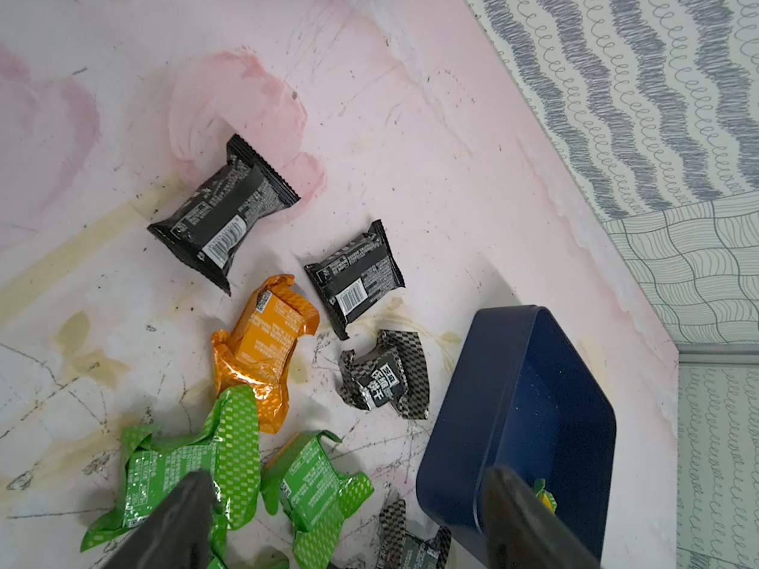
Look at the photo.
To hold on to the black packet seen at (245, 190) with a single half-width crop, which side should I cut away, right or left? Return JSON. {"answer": "right"}
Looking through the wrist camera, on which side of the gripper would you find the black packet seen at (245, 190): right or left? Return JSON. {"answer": "left"}
